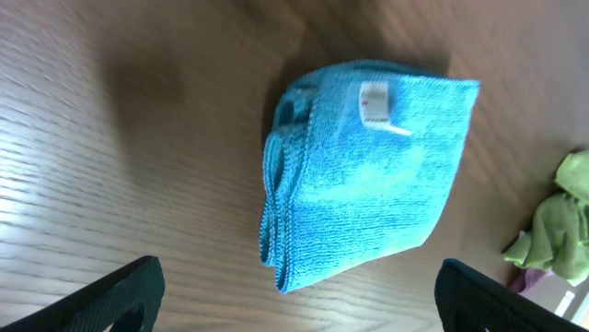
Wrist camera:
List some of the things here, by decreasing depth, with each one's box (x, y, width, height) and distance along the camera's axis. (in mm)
1. purple cloth: [510, 268, 44, 27]; 477 mm
2. green cloth: [503, 151, 86, 135]; 427 mm
3. blue folded towel: [260, 60, 219, 232]; 168 mm

